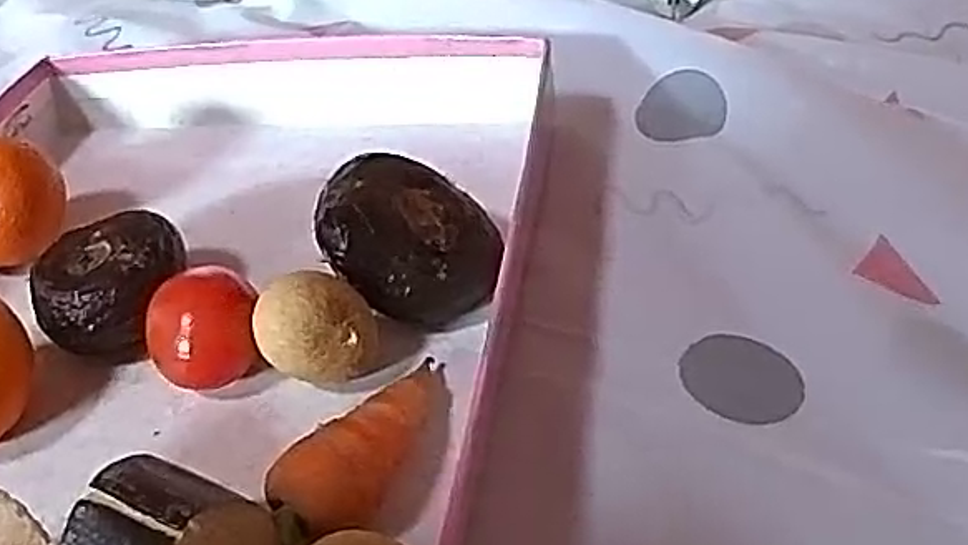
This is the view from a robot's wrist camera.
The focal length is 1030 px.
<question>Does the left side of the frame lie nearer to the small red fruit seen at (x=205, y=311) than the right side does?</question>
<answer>yes</answer>
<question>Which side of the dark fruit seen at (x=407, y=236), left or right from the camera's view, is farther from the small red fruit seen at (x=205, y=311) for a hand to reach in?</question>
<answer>right</answer>
